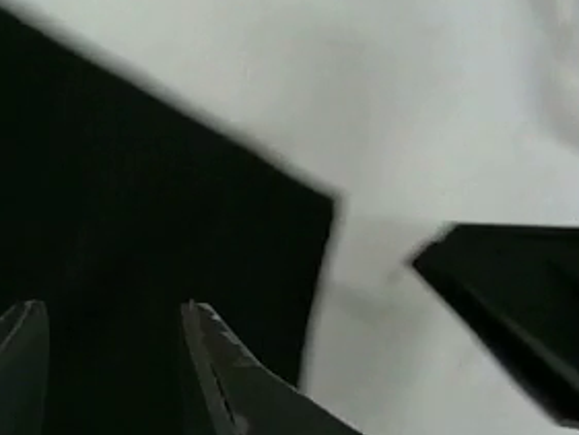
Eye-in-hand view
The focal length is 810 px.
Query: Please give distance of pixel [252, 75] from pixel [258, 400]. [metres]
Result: Just about 0.240 metres.
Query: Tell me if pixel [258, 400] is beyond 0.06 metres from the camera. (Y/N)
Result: Y
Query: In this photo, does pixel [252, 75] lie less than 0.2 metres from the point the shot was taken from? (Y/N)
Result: N
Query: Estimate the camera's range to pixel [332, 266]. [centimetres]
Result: It's 35.5 centimetres away.
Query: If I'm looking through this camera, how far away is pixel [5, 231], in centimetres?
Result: Around 22.0 centimetres.
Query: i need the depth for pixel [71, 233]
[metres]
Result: Its depth is about 0.239 metres.
